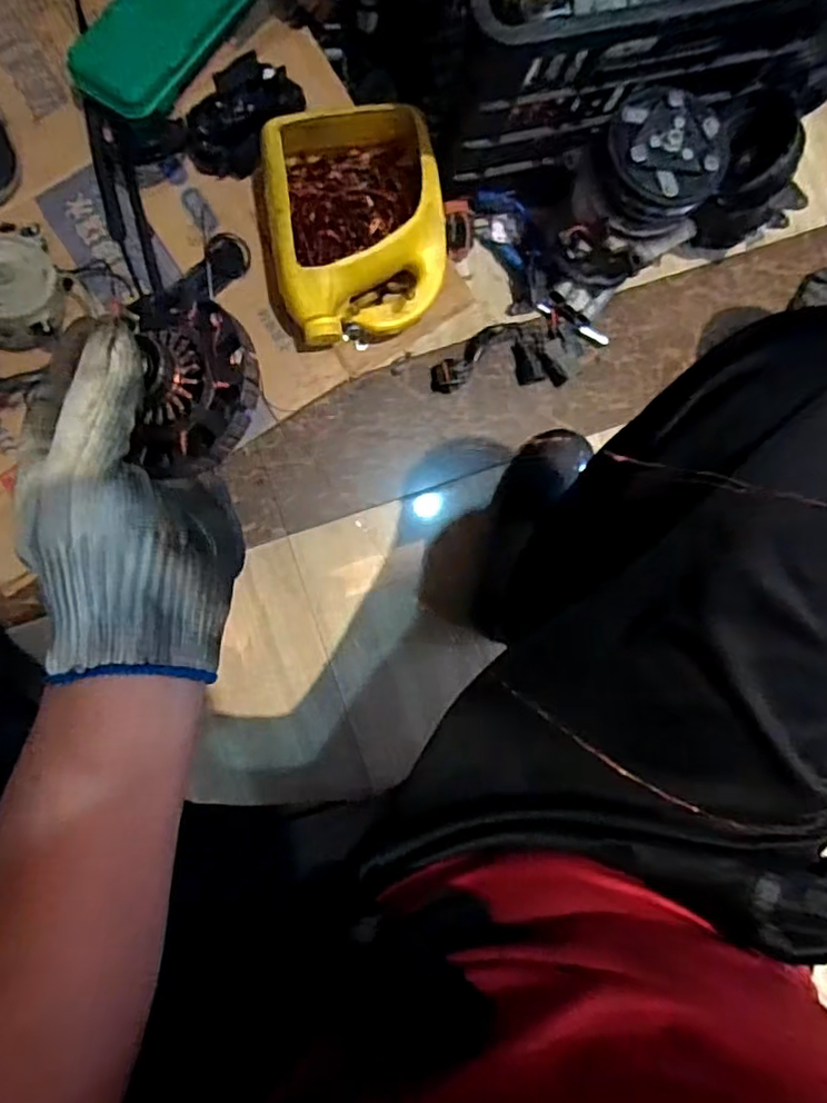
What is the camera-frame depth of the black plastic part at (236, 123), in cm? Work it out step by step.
Opposite edges: (284, 66), (199, 171)
Actual size parallel to the image plane ≈ 15.1 cm
Size in pixels = sqrt((284 - 199)^2 + (171 - 66)^2) = 135 px
Focal length ≈ 700 px
Depth = focal length * actual size / size in pixels = 700 * 15.1 / 135 = 78.3 cm
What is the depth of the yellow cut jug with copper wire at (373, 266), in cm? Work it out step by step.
Opposite edges: (330, 110), (330, 347)
Actual size parallel to the image plane ≈ 25.9 cm
Size in pixels = 347 - 110 = 237 px
Depth = focal length * actual size / size in pixels = 700 * 25.9 / 237 = 76.5 cm
